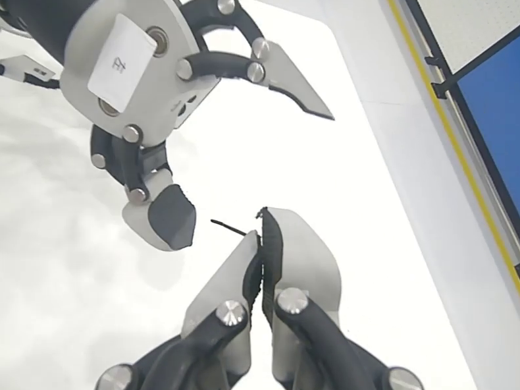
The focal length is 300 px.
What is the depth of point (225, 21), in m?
0.15
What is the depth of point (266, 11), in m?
0.51
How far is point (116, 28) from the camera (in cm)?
13.2
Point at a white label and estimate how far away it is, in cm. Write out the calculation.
Position in the image: (123, 60)
Opposite edges: (104, 101), (139, 27)
Apparent size = sqrt((139 - 104)**2 + (101 - 27)**2) = 82 px
Physical size ~ 3.8 cm
Depth = focal length * physical size / apparent size = 300 * 3.8 / 82 = 13.9 cm
